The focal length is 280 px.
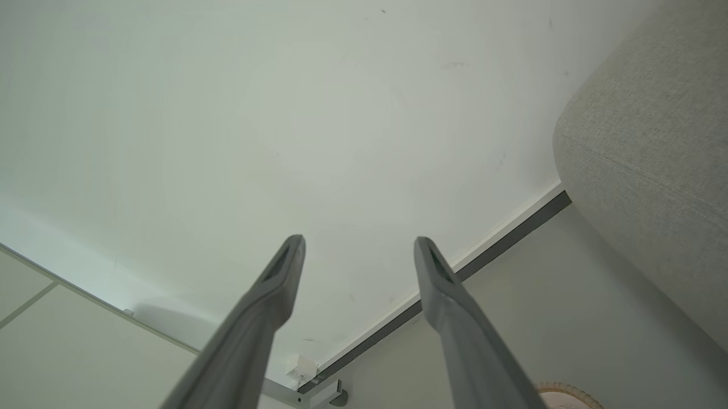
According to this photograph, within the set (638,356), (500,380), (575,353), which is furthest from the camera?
(575,353)

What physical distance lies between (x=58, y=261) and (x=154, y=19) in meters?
0.855

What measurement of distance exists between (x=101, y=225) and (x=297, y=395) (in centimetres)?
80.2

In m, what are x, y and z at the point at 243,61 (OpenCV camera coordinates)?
(-0.236, -0.326, 0.538)

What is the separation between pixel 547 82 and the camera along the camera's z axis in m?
0.528

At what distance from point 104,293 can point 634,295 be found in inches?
56.45

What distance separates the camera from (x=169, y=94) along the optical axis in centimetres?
57.5

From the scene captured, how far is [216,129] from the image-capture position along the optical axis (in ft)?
2.015

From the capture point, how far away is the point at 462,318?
73 millimetres

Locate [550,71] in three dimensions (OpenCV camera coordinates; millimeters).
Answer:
(357, -298, 517)

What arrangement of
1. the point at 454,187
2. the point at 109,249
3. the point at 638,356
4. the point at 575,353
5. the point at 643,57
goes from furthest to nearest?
the point at 109,249, the point at 454,187, the point at 575,353, the point at 638,356, the point at 643,57

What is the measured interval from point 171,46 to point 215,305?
751 mm

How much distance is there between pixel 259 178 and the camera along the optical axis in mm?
673

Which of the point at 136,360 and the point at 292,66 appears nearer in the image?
the point at 292,66

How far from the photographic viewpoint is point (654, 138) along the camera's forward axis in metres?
0.220

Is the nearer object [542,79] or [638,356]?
[638,356]

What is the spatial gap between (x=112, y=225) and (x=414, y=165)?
0.855 meters

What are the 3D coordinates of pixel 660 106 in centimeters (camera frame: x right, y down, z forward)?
(25.3, -10.3, 22.1)

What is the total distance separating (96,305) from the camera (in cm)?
75.1

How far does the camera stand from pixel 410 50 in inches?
20.26

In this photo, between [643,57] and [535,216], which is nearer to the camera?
[643,57]

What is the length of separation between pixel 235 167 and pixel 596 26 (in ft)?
2.557

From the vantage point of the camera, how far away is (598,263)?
53.1 centimetres
